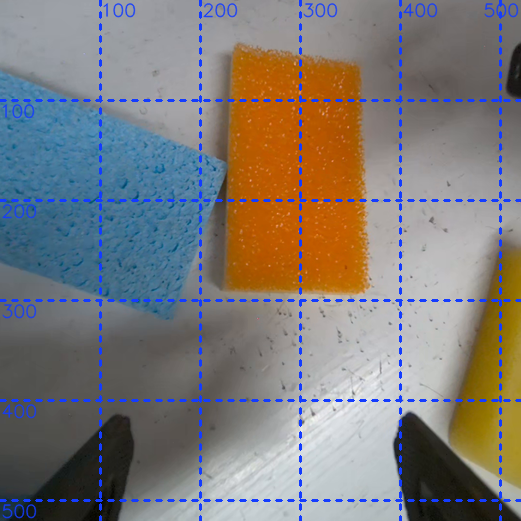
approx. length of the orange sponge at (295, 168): 11.7 cm.
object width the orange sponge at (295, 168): 7.0 cm.
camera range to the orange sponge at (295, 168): 16.5 cm.
